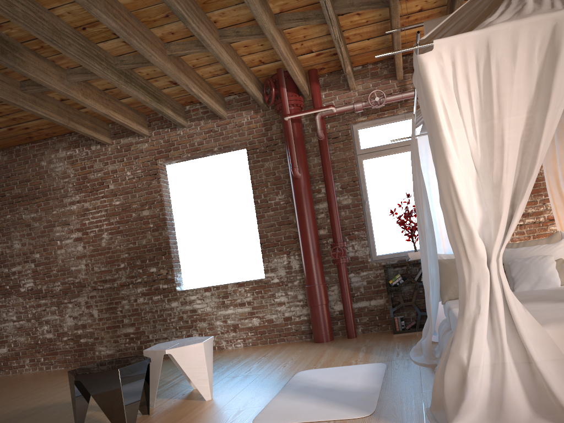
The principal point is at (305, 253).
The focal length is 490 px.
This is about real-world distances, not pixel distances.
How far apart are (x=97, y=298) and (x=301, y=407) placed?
466 cm

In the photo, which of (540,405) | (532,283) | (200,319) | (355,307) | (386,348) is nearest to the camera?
(540,405)

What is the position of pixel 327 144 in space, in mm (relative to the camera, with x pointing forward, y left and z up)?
(6040, -258, 1354)

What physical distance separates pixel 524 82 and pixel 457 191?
2.15 feet

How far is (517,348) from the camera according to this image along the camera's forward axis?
2.56 metres

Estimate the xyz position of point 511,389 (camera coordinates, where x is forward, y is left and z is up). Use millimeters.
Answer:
(2451, -1041, -687)

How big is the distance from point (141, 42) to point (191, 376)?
3058 mm

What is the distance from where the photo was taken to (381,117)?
619cm

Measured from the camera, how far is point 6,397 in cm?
558

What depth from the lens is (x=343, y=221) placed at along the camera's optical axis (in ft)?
20.5

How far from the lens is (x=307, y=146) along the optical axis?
6.31m

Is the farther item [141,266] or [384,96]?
[141,266]

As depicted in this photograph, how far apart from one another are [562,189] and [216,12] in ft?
11.9

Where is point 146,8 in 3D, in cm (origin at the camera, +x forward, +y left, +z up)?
(435, 144, 219)

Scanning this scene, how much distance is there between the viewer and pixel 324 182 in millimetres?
6056

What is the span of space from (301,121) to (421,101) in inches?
136

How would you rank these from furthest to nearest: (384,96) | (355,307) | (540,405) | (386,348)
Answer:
(355,307)
(384,96)
(386,348)
(540,405)

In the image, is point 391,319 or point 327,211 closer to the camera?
point 391,319

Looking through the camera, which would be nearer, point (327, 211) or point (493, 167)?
point (493, 167)

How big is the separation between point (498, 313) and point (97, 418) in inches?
130

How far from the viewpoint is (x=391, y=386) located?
3.67m

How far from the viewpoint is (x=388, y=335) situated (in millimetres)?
5816

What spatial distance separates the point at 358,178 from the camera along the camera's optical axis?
247 inches
